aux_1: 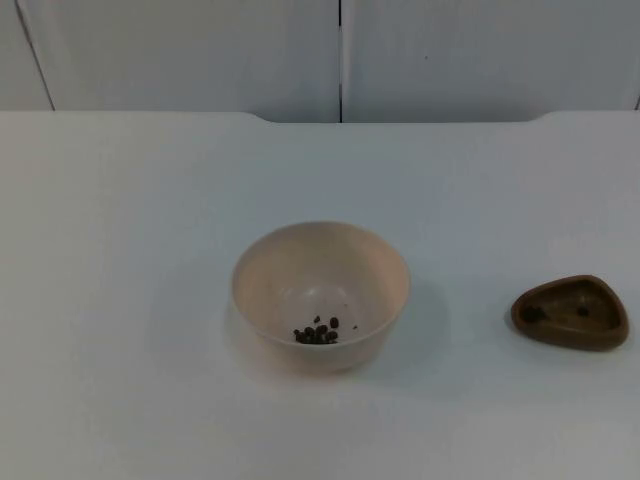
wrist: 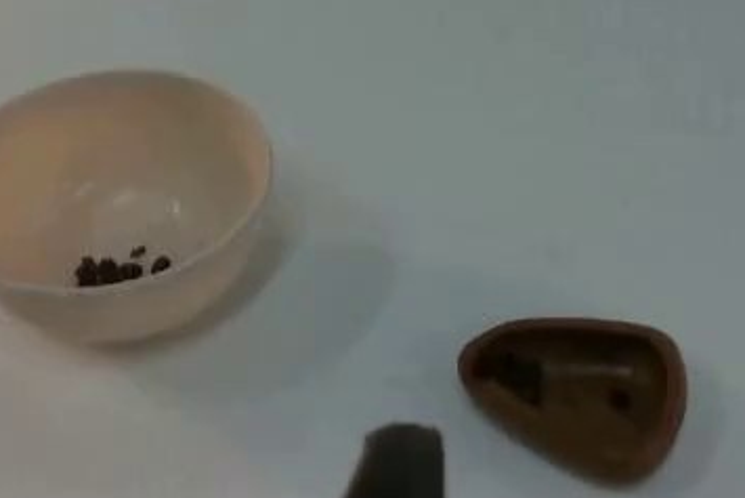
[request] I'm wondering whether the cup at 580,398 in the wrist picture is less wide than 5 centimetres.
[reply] No
